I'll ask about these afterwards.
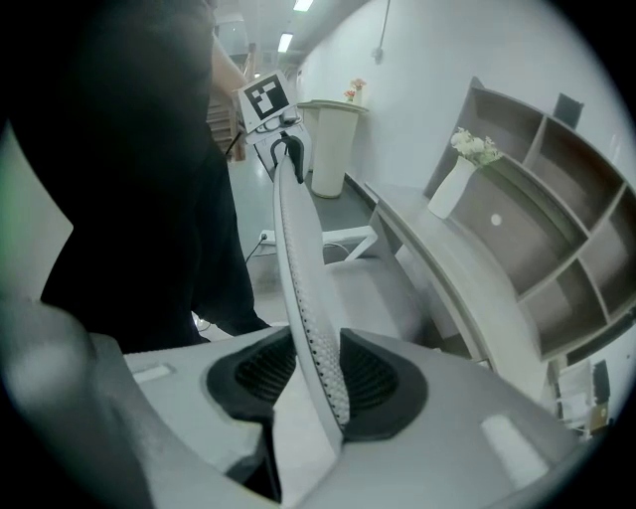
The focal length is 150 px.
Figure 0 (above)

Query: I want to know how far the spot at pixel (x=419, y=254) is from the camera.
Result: approximately 428 millimeters
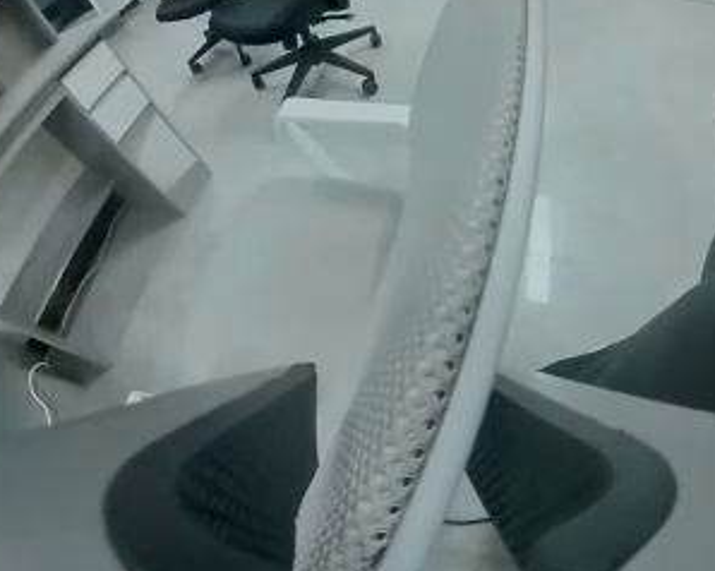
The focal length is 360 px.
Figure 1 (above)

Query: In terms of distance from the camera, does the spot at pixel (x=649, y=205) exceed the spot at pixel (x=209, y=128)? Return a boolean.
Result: false
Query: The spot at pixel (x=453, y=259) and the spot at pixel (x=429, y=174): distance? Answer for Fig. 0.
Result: approximately 676 millimeters
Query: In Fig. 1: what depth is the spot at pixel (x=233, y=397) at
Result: approximately 80 millimeters
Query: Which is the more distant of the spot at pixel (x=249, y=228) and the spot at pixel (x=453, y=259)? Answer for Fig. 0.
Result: the spot at pixel (x=249, y=228)
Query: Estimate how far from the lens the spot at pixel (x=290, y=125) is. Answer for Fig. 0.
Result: approximately 210 millimeters
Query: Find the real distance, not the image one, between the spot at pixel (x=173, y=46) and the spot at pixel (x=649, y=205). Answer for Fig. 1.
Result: approximately 3121 millimeters
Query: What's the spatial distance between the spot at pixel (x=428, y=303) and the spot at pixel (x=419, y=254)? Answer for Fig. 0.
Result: approximately 499 millimeters
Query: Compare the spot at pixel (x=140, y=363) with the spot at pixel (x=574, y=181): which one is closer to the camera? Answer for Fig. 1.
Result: the spot at pixel (x=574, y=181)
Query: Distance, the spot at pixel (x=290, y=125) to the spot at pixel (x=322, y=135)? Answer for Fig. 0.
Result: approximately 1062 millimeters
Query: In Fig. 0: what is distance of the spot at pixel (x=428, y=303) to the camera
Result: approximately 716 millimeters
